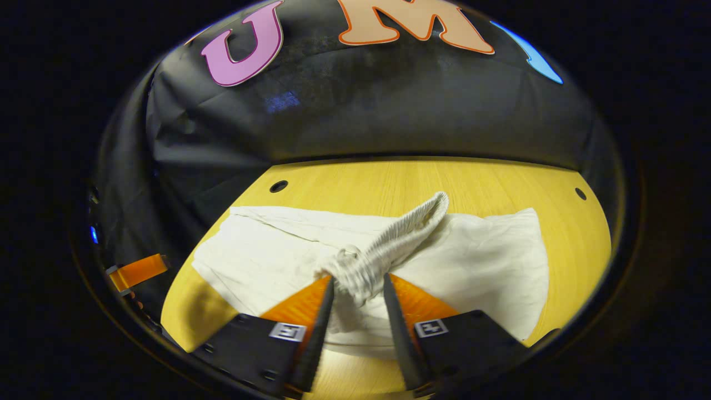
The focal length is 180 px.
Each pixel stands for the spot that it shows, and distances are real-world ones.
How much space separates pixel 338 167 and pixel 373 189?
13.6 centimetres

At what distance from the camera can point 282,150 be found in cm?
43.0

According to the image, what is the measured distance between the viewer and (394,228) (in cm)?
17.0

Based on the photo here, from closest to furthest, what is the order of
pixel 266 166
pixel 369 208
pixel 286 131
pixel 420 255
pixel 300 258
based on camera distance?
pixel 420 255
pixel 300 258
pixel 369 208
pixel 286 131
pixel 266 166

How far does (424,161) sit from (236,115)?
1.576 feet

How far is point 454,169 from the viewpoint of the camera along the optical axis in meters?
0.353

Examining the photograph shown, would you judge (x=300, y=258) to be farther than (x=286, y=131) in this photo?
No

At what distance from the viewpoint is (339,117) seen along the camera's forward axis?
33.3cm

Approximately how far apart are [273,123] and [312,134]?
0.109 m

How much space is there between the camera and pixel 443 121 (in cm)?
29.5

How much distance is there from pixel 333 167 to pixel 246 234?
27.1 cm

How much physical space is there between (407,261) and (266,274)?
0.197 m

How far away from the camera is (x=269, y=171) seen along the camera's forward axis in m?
0.483

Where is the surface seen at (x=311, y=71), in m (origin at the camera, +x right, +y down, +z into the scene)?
(-0.085, -0.294, 0.247)

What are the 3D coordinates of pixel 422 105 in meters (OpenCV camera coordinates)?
(0.131, -0.219, 0.281)

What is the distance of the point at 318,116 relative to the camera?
33.6 cm

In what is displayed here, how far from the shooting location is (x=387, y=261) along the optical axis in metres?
0.162

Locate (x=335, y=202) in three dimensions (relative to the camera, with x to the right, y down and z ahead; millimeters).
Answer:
(-37, -5, 335)

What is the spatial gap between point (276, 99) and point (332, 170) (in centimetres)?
24.3

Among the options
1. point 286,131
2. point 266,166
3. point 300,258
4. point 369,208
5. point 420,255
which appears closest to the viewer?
point 420,255

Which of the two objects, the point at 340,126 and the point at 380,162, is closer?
the point at 340,126

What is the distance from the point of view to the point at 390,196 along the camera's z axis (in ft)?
1.058
